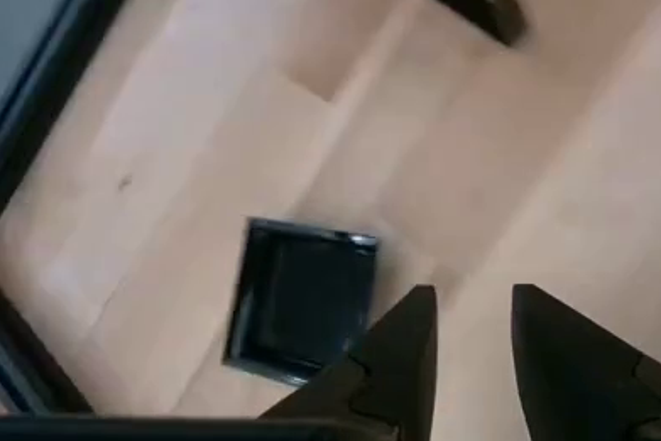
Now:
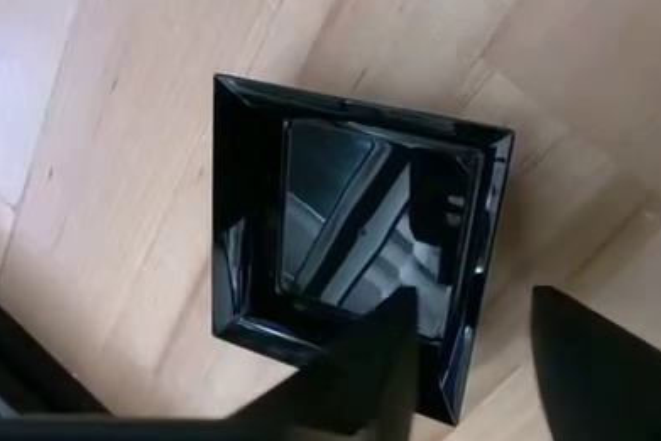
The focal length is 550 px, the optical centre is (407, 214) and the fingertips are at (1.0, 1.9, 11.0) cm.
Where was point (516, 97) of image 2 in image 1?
[390, 230]
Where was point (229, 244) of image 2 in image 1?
[241, 300]
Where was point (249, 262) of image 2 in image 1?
[251, 318]
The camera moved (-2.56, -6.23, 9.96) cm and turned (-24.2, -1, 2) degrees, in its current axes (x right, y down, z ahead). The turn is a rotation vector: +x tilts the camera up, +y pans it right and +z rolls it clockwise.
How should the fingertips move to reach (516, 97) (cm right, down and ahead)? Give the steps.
Match in image 1: (390, 230)
Lens distortion: small
Corrected for the turn = (390, 230) rotated by (24.2, 1, -2) degrees = (395, -14)
Disparity in x = 395 - 516 = -121 px
Pixels from centre = 395 - 407 = -12 px
Depth = (focal length * move right - pixels from centre * move ahead) / disparity = (550 * (-2.56) - (-12) * 9.96) / (-121) = (-1408 - (-119.52)) / (-121) = -1288.48 / (-121) = 10.6 cm
Right of the camera = (x - centre x) * depth / focal length = (516 - 407) * 10.6 / 550 = 2.1 cm
Down from the camera = (y - centre y) * depth / focal length = (97 - 214) * 10.6 / 550 = -2.3 cm
From the fingertips = (right, down, depth) - fingertips = (2.1, -2.3, 10.6) - (1.0, 1.9, 11.0) = (1.1, -4.2, -0.4) cm
Between the fingers? no
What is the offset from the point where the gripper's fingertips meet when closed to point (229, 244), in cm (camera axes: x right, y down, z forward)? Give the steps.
Match in image 1: (241, 300)
Lens distortion: small
Corrected for the turn = (241, 300) rotated by (24.2, 1, -2) degrees = (247, 69)
Disparity in y = 69 - 244 = -175 px
Pixels from centre = 69 - 214 = -145 px
Depth = (focal length * move down - pixels from centre * move ahead) / disparity = (550 * (-6.23) - (-145) * 9.96) / (-175) = (-3426.5 - (-1444.2)) / (-175) = -1982.3 / (-175) = 11.3 cm
Right of the camera = (x - centre x) * depth / focal length = (229 - 407) * 11.3 / 550 = -3.7 cm
Down from the camera = (y - centre y) * depth / focal length = (244 - 214) * 11.3 / 550 = 0.6 cm
From the fingertips = (right, down, depth) - fingertips = (-3.7, 0.6, 11.3) - (1.0, 1.9, 11.0) = (-4.7, -1.3, 0.3) cm
Between the fingers? maybe
